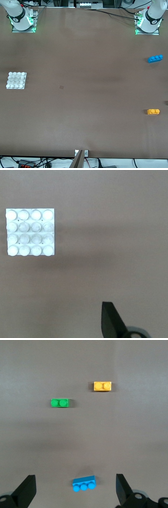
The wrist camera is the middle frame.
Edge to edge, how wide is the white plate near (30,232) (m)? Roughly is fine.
0.13 m
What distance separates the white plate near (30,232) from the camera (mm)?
556 mm
